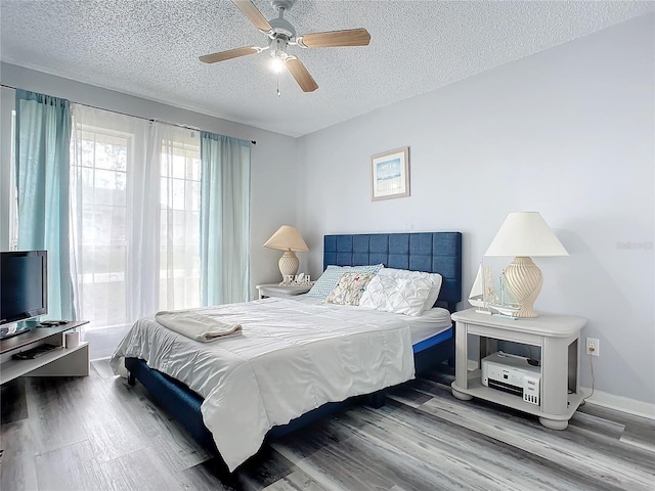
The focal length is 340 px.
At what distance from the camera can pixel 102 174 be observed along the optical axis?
136 inches

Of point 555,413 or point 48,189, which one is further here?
point 48,189

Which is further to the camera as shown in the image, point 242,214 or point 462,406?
point 242,214

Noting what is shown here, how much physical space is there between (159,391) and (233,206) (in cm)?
258

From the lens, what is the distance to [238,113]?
13.9 feet

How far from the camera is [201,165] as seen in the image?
4.11 m

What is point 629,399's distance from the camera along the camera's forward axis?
7.88ft

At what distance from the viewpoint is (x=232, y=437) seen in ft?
5.46

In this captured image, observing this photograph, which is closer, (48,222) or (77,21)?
(77,21)

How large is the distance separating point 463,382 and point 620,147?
2039 mm

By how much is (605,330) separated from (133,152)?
4515 mm

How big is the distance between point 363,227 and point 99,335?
305 centimetres

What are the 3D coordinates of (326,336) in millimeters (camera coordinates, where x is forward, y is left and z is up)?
(2250, 3, -591)

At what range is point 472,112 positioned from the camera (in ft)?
10.7

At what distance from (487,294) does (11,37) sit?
4.23m

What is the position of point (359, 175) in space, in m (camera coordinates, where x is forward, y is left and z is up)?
(4.30, -0.40, 0.87)

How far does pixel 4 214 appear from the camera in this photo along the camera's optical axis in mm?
2967

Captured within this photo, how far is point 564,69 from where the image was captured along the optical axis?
271 cm

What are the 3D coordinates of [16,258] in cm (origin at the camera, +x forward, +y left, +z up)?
(269, 242, -10)

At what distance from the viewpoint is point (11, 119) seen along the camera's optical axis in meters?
3.03

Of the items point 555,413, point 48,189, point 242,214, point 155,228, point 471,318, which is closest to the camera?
point 555,413

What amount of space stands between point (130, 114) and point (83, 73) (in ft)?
1.73

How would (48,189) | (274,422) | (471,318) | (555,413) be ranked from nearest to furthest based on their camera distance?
(274,422)
(555,413)
(471,318)
(48,189)
